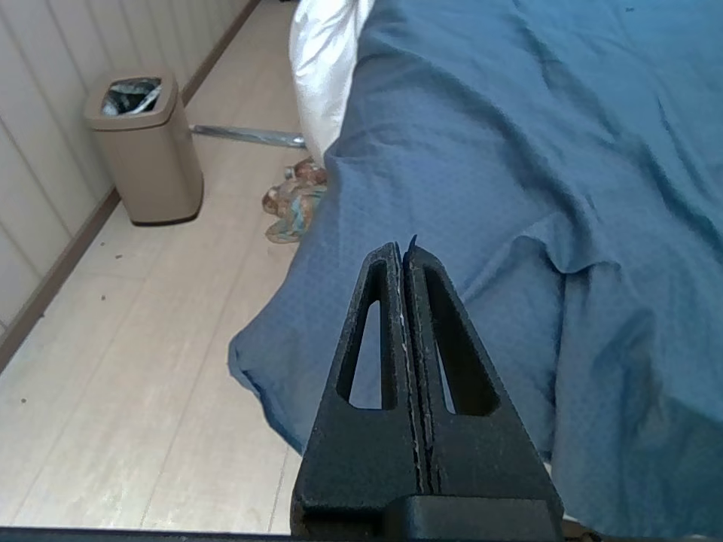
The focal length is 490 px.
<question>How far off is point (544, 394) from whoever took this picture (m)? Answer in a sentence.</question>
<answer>The depth is 0.304 m.</answer>
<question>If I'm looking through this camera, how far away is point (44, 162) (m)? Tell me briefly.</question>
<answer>Close to 0.965 m.</answer>
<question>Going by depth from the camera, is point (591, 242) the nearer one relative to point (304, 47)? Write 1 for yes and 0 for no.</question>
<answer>1</answer>
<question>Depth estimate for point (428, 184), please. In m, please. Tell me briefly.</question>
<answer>Approximately 0.332 m.</answer>
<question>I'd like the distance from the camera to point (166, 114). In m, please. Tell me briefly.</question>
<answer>Maybe 1.056 m.</answer>
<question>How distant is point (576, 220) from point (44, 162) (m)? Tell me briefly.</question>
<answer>About 1.025 m, straight-line.</answer>
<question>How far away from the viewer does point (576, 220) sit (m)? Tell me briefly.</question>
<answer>0.324 m or so.</answer>
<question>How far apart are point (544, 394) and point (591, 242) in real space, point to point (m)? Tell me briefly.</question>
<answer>Straight line: 0.100 m.</answer>
